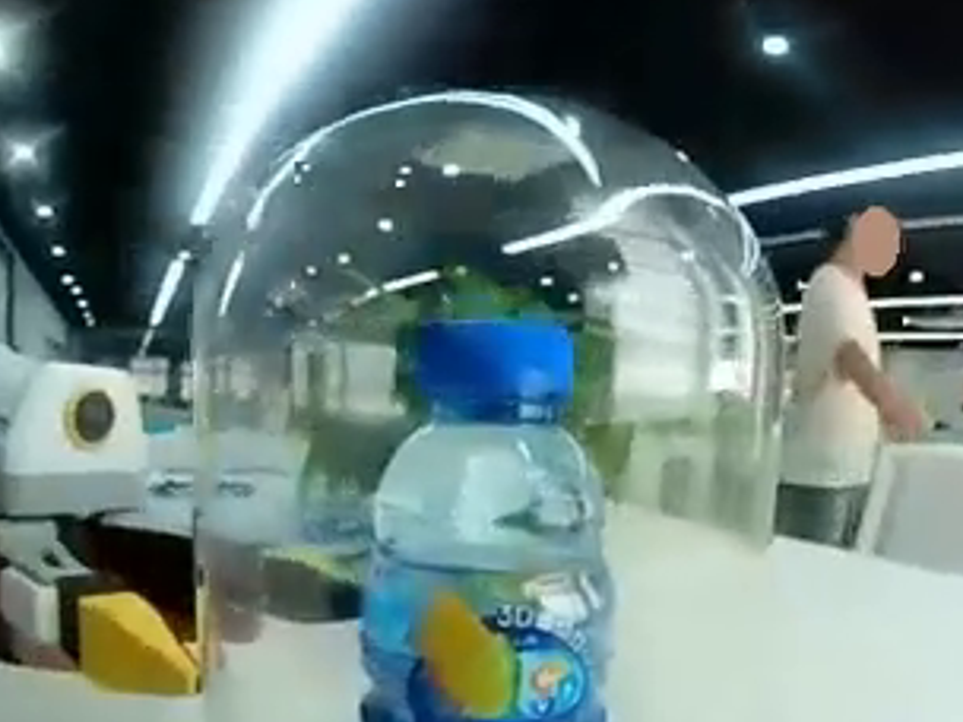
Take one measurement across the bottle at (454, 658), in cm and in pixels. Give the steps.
True span ≈ 6.2 cm
Opposite edges: (365, 658), (606, 658)
Span in the image = 606 − 365 = 241 px
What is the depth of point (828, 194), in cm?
366.6
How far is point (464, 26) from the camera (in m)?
2.669
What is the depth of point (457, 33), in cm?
271.3
